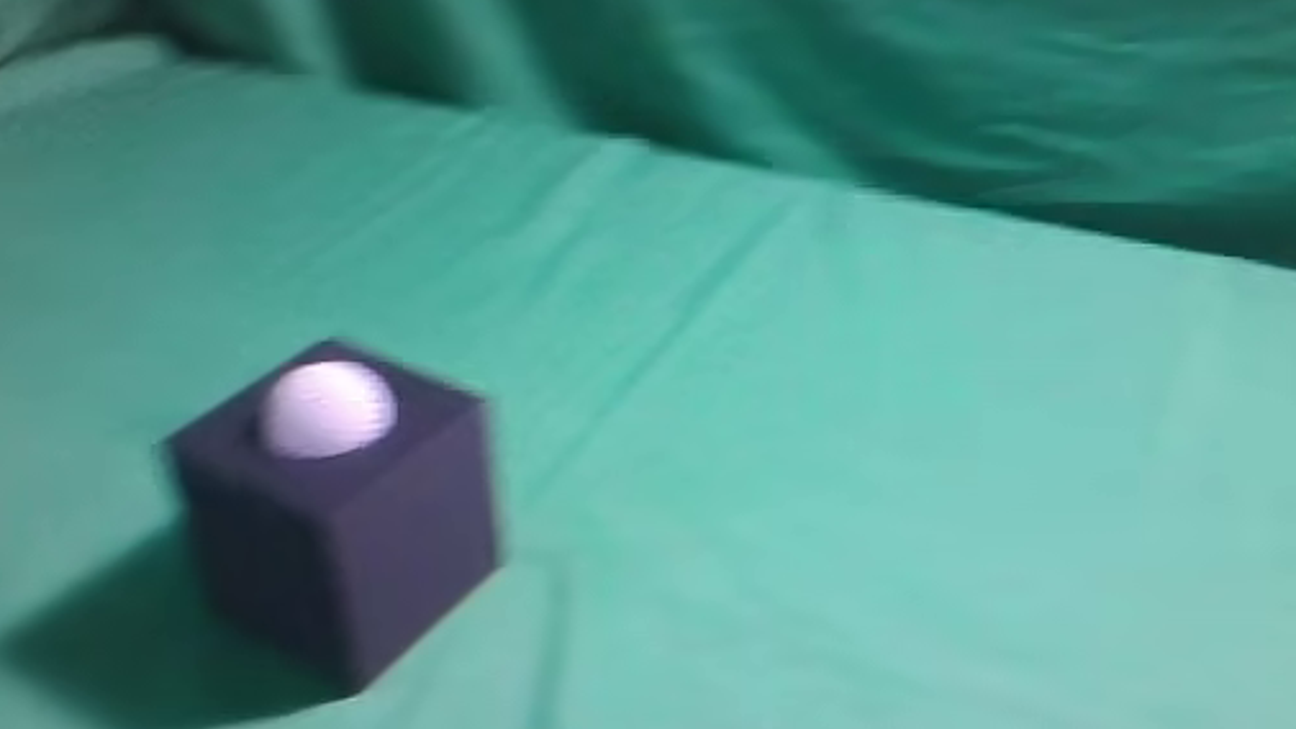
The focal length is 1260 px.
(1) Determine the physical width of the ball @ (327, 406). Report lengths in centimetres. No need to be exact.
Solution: About 5 centimetres, judging by the image.
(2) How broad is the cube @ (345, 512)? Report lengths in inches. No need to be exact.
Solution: Somewhere near 5 inches.
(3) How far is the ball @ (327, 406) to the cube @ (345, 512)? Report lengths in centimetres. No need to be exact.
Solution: About 4 centimetres apart.
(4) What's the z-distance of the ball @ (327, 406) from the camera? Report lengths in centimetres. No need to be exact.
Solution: The depth is 42 centimetres.
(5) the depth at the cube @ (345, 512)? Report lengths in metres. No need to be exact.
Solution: The camera is 0.40 metres from the cube @ (345, 512).
